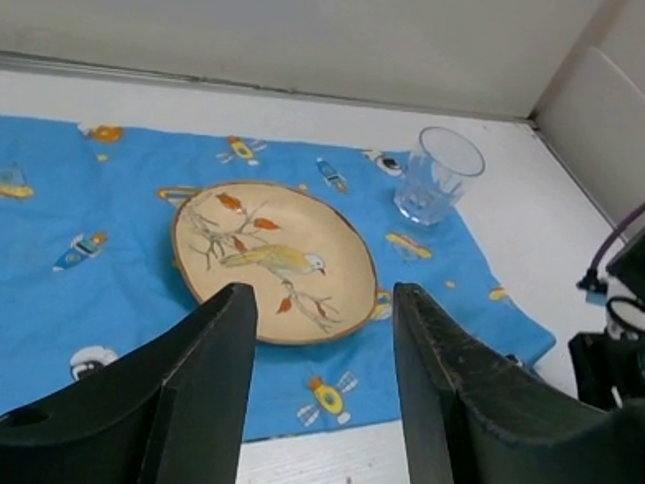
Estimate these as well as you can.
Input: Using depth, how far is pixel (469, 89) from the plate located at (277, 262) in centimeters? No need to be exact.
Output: The straight-line distance between pixel (469, 89) and the plate located at (277, 262) is 55 centimeters.
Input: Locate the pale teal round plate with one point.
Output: I don't see a pale teal round plate.
